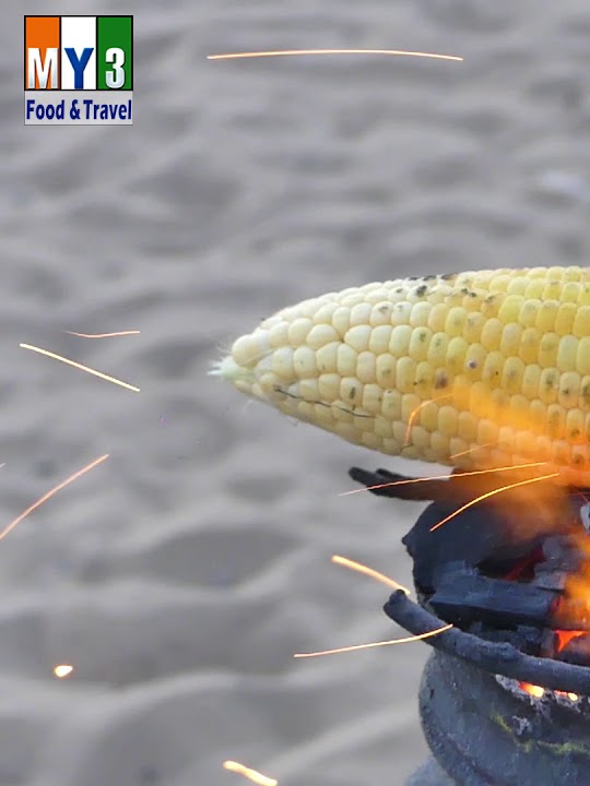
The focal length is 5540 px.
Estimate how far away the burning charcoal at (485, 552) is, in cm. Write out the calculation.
Opposite edges: (412, 567), (546, 532)
Actual size ≈ 3.1 cm
Apparent size = sqrt((546 - 412)^2 + (567 - 532)^2) = 138 px
Depth = focal length * actual size / apparent size = 5540 * 3.1 / 138 = 124.4 cm
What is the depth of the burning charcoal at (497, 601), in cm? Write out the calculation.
Opposite edges: (433, 589), (586, 627)
Actual size ≈ 3.4 cm
Apparent size = sqrt((586 - 433)^2 + (627 - 589)^2) = 158 px
Depth = focal length * actual size / apparent size = 5540 * 3.4 / 158 = 119.2 cm
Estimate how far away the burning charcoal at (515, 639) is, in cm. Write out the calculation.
Opposite edges: (465, 630), (559, 643)
Actual size ≈ 2.1 cm
Apparent size = sqrt((559 - 465)^2 + (643 - 630)^2) = 95 px
Depth = focal length * actual size / apparent size = 5540 * 2.1 / 95 = 122.5 cm
